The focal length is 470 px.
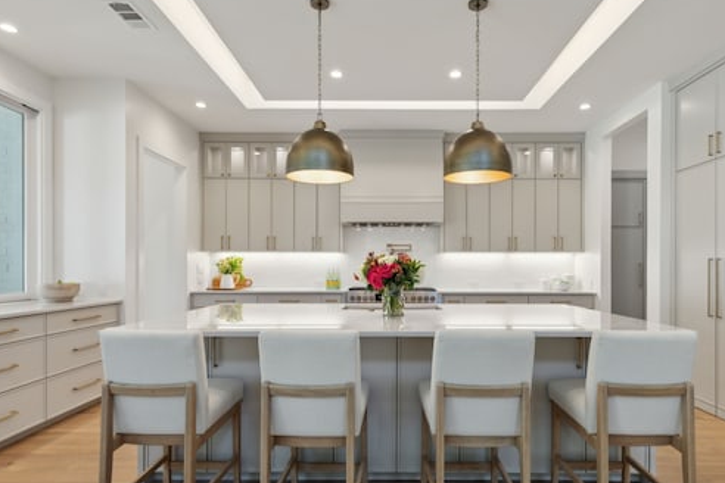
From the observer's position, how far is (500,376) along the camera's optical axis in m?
1.78

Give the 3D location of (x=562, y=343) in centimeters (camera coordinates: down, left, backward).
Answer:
(54, -106, -240)

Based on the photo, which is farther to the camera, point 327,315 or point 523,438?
point 327,315

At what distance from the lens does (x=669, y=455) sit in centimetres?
274

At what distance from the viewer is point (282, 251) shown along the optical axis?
5.72 metres

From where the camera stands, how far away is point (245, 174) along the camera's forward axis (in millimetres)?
5789

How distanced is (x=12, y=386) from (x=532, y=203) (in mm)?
5153

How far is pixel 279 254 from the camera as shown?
6.00m

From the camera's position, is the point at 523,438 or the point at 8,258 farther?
the point at 8,258

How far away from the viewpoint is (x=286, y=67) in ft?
13.0

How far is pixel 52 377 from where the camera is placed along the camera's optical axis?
3.35 metres

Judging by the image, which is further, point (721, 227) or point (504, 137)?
point (504, 137)

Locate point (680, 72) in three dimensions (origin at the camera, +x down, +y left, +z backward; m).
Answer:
(-1.37, -2.59, -3.78)

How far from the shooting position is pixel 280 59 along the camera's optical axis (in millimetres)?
3823

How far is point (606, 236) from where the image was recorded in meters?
5.10

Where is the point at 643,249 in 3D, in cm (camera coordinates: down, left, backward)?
(11, -358, -579)

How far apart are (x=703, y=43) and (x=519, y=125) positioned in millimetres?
2123

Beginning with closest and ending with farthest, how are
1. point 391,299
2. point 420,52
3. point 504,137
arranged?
point 391,299, point 420,52, point 504,137

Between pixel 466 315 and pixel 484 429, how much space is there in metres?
0.85

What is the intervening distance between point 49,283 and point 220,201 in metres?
2.23

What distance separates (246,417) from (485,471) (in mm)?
1275

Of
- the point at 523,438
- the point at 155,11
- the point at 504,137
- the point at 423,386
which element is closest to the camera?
the point at 523,438

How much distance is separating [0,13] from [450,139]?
4.15 m
